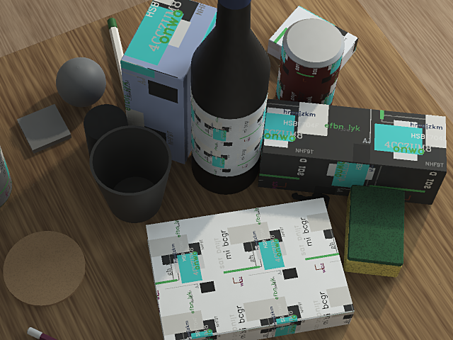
> I want to know how far the tile near 44,128 is from the camera. (in cm) Use a full sentence.
Measured from the camera, the tile near 44,128 is 105.7 centimeters away.
> I want to know how far the box near 352,150 is from the camera. (in cm) Use a full sentence.
Measured from the camera, the box near 352,150 is 97.8 centimeters away.
> I want to know how far the surface at 185,132 is from the camera. (in cm) Use a full sentence.
Measured from the camera, the surface at 185,132 is 99.8 centimeters away.
> I want to know how far the sponge near 374,231 is from the camera. (in cm) Use a full sentence.
Measured from the camera, the sponge near 374,231 is 97.3 centimeters away.
> I want to know how far the surface at 253,110 is from the camera. (in cm) Use a full sentence.
Measured from the camera, the surface at 253,110 is 90.1 centimeters away.
> I want to know how far the surface at 413,15 is from the camera. (in cm) Use a full sentence.
Measured from the camera, the surface at 413,15 is 225.6 centimeters away.
> the depth at the surface at 198,64 (cm)? Use a full sentence.
Judging by eye, the surface at 198,64 is 87.1 centimeters from the camera.
